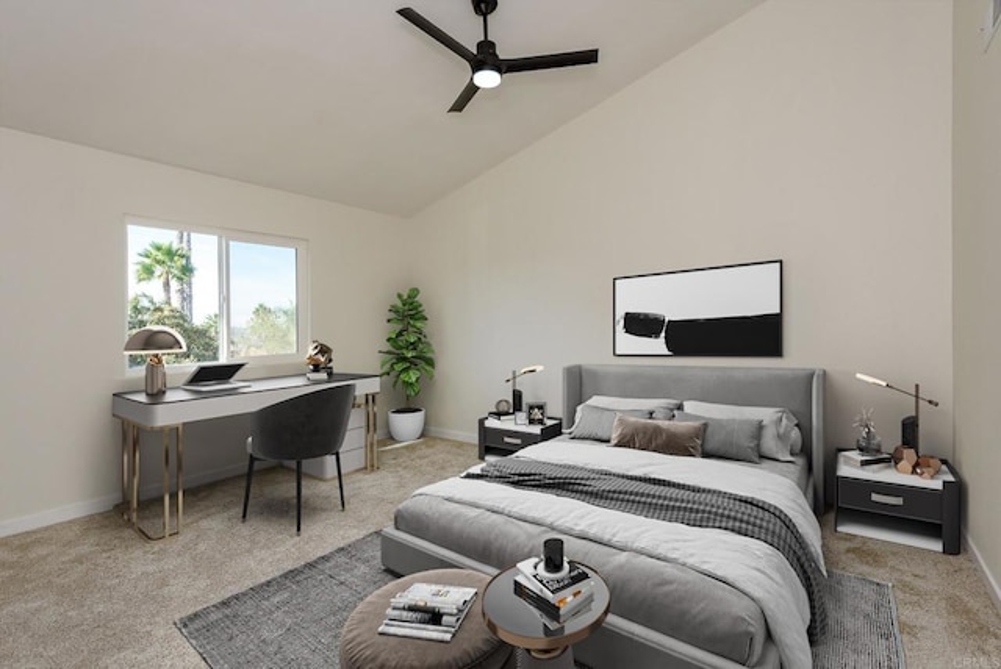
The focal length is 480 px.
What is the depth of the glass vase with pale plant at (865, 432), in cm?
307.2
